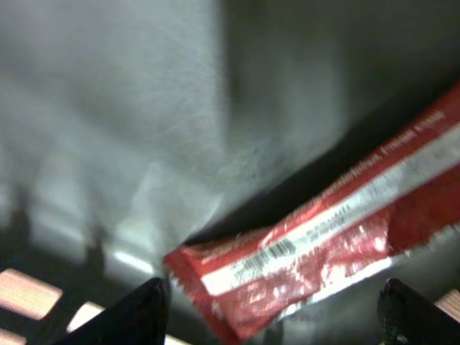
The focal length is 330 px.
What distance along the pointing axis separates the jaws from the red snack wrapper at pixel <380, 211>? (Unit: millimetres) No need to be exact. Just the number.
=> 22
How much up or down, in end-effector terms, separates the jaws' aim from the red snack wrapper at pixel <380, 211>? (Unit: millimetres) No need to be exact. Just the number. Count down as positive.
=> -16
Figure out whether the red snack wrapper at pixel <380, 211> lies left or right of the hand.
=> right
